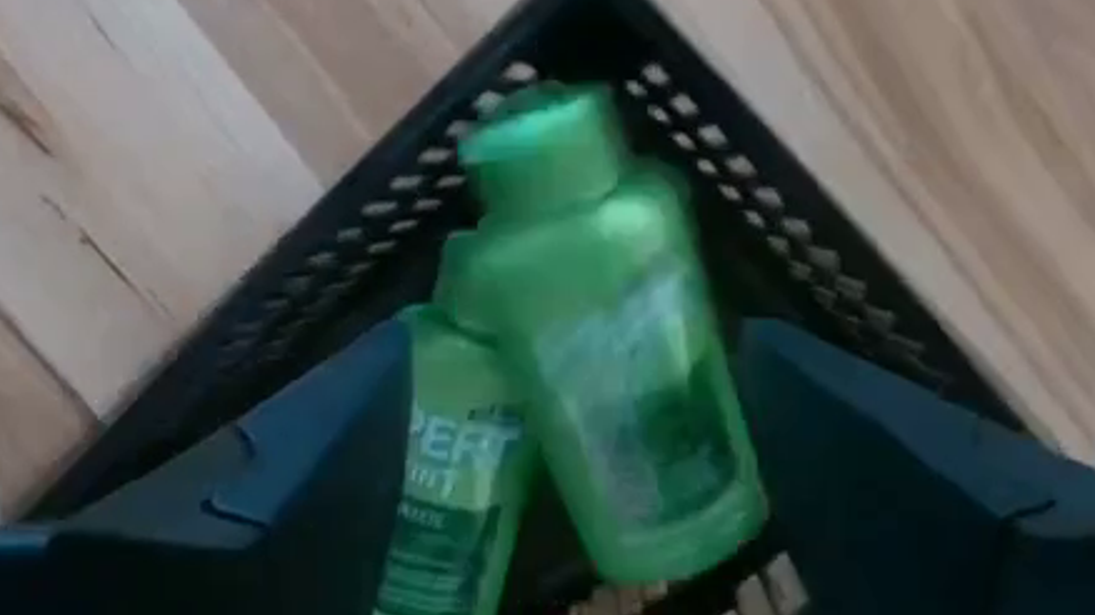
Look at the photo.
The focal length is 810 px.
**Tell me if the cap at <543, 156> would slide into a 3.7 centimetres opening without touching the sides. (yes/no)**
yes

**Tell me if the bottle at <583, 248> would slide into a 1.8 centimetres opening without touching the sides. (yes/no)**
no

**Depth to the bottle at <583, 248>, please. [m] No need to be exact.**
0.13

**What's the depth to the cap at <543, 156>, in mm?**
125

